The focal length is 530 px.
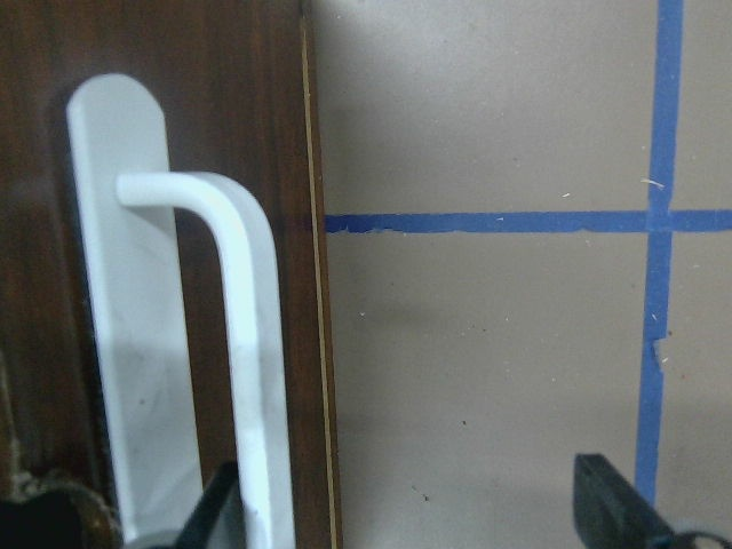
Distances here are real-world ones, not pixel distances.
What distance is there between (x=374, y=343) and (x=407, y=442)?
57 millimetres

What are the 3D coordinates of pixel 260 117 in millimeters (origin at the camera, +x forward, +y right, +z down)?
(206, -44, -60)

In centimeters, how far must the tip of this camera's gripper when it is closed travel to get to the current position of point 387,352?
12.4

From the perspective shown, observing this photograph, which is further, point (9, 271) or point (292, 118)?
point (292, 118)

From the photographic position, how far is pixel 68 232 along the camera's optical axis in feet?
0.359

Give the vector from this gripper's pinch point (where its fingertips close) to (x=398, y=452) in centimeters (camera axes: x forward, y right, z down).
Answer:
(13.1, 0.3, 4.0)

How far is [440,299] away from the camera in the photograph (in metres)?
0.269

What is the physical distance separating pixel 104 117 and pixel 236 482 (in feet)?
0.295

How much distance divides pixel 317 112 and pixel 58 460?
0.662 ft

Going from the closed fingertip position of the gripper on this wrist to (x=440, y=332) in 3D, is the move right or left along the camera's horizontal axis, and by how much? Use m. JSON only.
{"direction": "right", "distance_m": 0.024}

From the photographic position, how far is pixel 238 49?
0.187m

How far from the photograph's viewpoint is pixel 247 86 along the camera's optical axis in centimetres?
19.5

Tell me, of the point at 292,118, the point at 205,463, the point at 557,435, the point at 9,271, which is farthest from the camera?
the point at 557,435

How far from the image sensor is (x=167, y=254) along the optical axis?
0.432 feet

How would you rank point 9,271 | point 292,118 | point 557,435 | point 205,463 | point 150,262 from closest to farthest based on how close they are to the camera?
point 9,271 < point 150,262 < point 205,463 < point 292,118 < point 557,435

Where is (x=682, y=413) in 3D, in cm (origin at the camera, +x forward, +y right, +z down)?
(24.7, 14.5, 6.7)

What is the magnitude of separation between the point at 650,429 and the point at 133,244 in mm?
243

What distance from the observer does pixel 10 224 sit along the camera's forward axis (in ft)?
0.321

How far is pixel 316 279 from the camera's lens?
0.885 ft

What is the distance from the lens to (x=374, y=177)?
10.52 inches

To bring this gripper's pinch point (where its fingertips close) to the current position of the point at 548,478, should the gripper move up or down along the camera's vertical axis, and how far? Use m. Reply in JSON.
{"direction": "down", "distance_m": 0.046}

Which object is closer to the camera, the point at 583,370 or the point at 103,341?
the point at 103,341

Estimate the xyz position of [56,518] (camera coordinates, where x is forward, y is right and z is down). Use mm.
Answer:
(109, -66, 52)

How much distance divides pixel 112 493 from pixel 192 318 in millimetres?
49

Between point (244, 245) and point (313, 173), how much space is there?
158mm

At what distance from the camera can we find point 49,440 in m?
0.106
